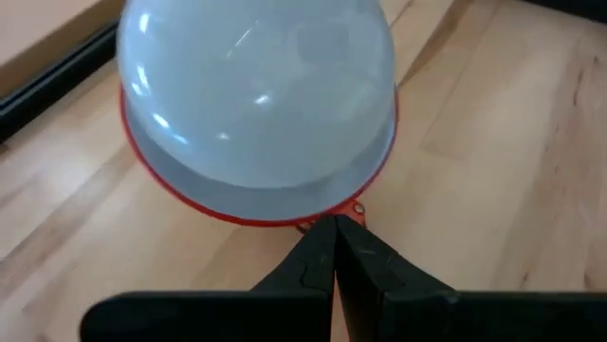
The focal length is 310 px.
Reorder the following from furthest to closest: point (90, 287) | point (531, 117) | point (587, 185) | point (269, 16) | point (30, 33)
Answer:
point (30, 33) > point (531, 117) > point (587, 185) > point (90, 287) > point (269, 16)

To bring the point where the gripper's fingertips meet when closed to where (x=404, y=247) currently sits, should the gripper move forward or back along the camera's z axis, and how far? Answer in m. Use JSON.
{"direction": "forward", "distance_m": 0.118}

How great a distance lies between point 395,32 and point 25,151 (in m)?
0.39

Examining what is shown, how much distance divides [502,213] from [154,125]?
0.25 m

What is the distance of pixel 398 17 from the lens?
353mm

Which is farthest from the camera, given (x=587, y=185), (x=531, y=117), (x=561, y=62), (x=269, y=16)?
(x=561, y=62)

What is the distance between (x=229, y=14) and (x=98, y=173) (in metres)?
0.24

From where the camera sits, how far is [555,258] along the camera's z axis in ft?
0.72

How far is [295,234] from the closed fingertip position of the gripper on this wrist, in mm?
130

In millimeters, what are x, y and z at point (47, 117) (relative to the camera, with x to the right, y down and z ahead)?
(-255, -56, 300)

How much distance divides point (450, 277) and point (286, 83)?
191mm

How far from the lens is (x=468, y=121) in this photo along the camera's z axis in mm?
279

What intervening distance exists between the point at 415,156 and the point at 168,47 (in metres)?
0.22

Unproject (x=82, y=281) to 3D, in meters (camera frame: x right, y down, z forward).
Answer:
(-0.164, 0.079, 0.223)

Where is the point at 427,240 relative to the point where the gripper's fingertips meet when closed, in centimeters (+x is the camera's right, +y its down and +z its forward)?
(8.0, 3.1, 11.9)

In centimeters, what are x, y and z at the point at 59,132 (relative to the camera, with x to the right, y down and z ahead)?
(-23.6, -3.9, 29.0)

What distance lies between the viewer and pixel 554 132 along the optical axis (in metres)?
0.27

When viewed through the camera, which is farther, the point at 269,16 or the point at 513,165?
the point at 513,165

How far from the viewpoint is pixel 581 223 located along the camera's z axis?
9.10 inches

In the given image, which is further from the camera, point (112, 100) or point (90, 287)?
point (112, 100)

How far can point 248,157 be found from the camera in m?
0.10

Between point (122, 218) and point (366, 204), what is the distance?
0.20m

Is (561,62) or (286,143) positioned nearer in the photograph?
(286,143)

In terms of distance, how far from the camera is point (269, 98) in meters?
0.10

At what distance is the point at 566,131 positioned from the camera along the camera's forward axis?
27.1 centimetres

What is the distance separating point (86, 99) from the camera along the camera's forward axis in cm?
31.0

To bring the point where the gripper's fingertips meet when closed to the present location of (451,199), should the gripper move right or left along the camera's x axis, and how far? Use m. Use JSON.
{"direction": "right", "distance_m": 0.106}
